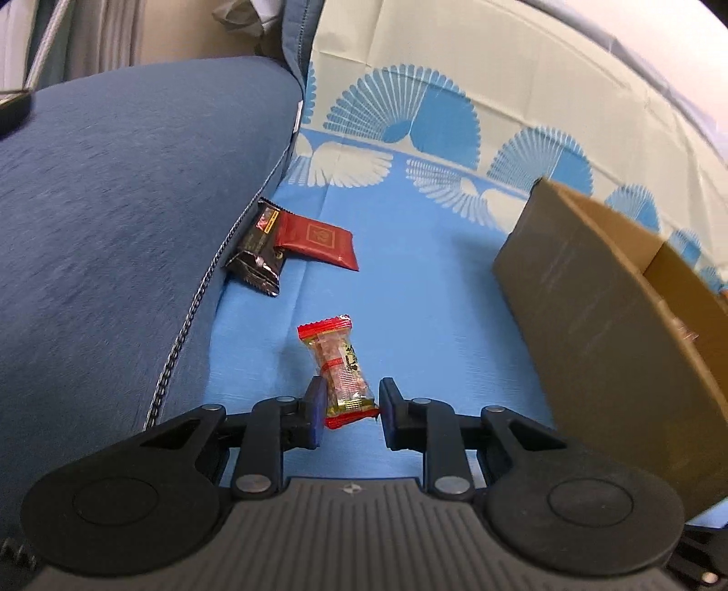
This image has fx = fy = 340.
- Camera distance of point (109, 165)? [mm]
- about 101 mm
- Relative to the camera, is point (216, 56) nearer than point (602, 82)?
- no
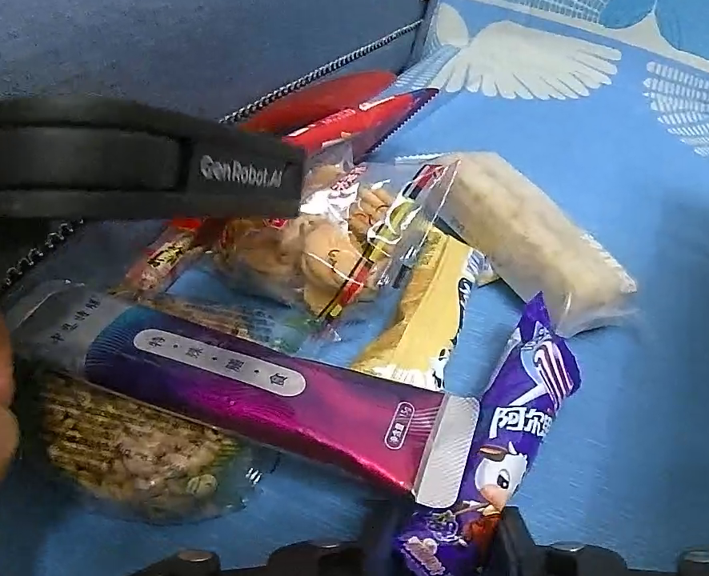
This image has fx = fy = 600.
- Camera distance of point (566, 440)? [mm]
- about 195 mm
